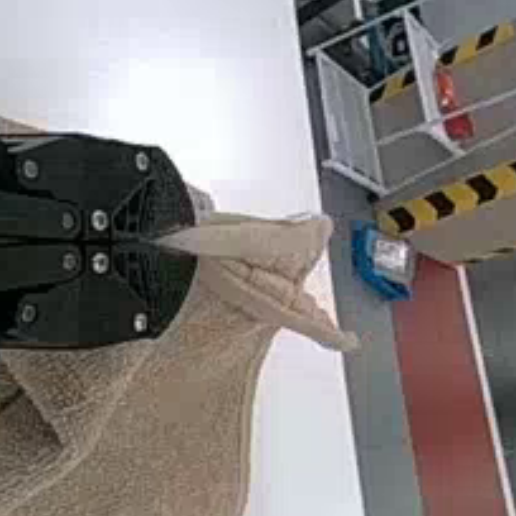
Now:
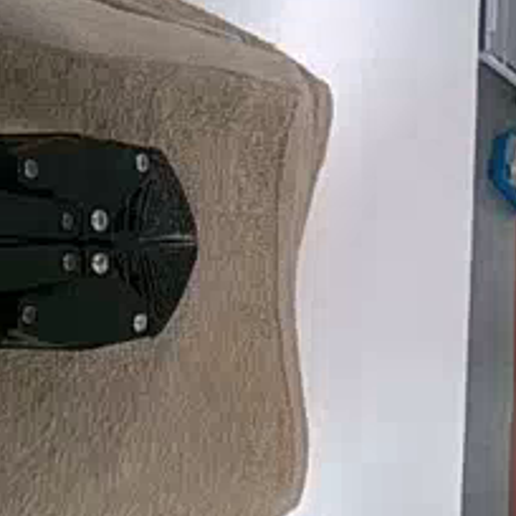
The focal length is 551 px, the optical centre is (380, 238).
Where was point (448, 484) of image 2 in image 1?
[350, 509]
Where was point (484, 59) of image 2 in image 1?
[332, 166]
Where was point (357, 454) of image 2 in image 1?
[265, 486]
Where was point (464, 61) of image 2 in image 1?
[303, 162]
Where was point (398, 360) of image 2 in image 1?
[287, 403]
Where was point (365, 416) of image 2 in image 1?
[266, 452]
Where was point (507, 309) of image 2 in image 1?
[395, 394]
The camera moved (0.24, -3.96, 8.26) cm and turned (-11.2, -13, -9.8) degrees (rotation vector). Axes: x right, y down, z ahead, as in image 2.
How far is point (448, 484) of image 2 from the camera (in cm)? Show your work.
In image 1: (350, 509)
Lens distortion: small
Corrected for the turn = (350, 509) rotated by (11.2, 13, 9.8) degrees = (439, 389)
Parallax in y = 389 - 484 = -95 px
Pixels from centre = 389 - 238 = 151 px
Depth = (focal length · move down - pixels from centre · move ahead) / parallax = (551 · (-3.96) - 151 · 8.26) / (-95) = (-2181.96 - 1247.26) / (-95) = -3429.22 / (-95) = 36.1 cm
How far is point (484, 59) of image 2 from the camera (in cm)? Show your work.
In image 1: (332, 166)
Lens distortion: small
Corrected for the turn = (332, 166) rotated by (11.2, 13, 9.8) degrees = (482, 54)
Parallax in y = 54 - 59 = -5 px, too small to triangulate
Depth by eye ≈ 192.7 cm
